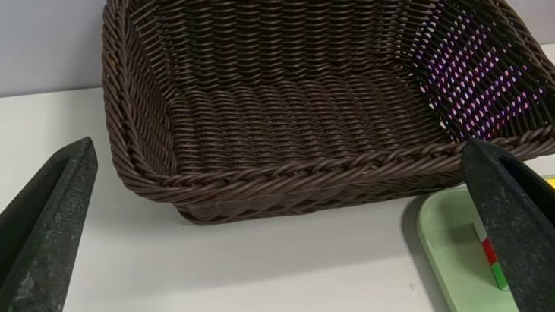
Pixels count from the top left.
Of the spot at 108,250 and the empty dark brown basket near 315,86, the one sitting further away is the empty dark brown basket near 315,86.
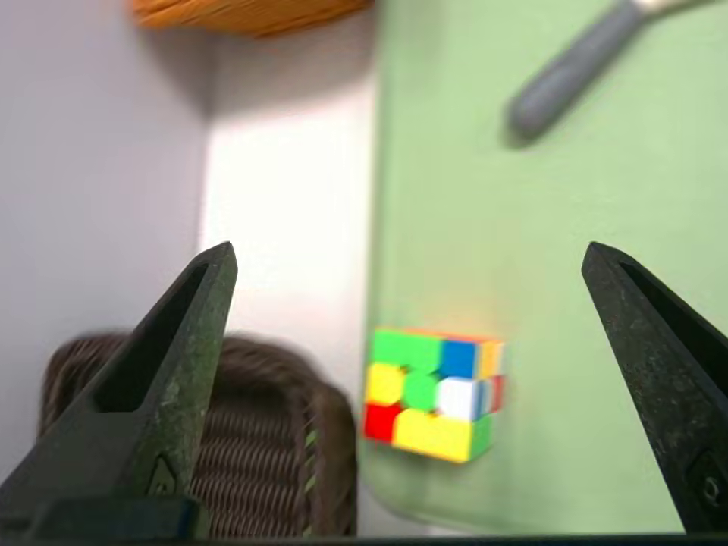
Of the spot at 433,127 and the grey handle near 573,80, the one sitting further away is the spot at 433,127.
